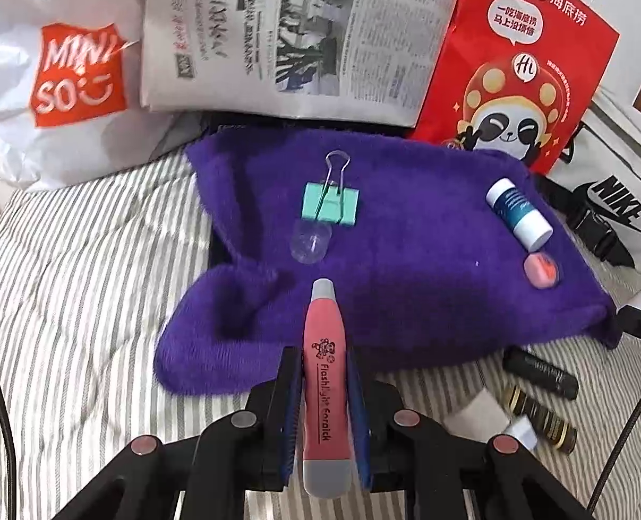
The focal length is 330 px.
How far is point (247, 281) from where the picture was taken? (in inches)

6.9 inches

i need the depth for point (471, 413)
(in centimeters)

15.0 centimeters

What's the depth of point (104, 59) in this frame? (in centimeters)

15.1 centimeters

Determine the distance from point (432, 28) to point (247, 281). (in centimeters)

27.2 centimeters

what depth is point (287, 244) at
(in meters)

0.228 meters

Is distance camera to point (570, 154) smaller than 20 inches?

yep

